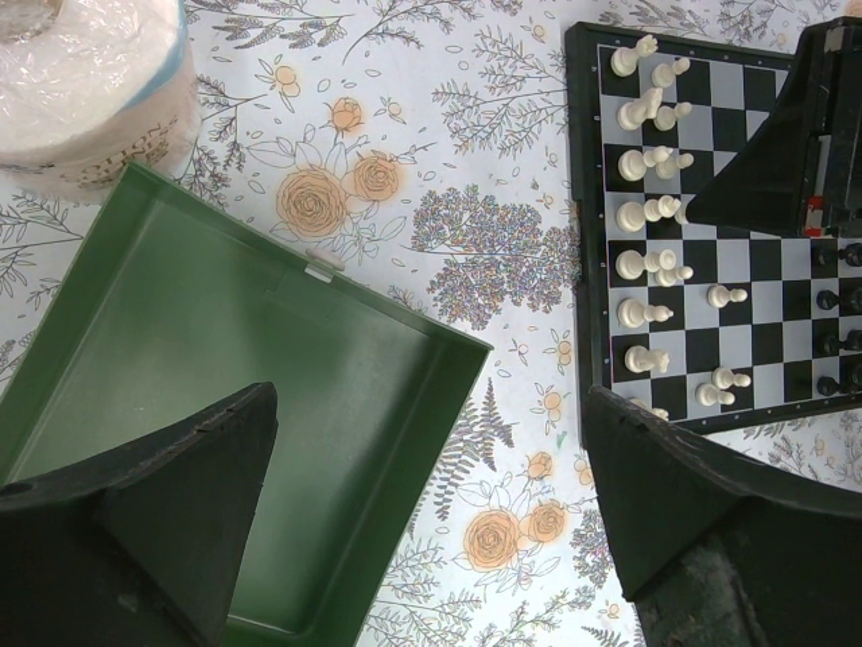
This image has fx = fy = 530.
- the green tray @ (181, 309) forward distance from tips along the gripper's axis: 10 cm
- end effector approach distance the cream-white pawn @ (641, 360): 13 cm
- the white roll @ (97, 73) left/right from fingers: Left by 11 cm
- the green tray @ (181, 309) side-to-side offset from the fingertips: Left by 13 cm
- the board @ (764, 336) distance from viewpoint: 39 cm
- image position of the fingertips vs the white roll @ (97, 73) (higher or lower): Lower
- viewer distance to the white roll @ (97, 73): 17 cm
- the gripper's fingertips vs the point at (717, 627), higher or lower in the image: Higher
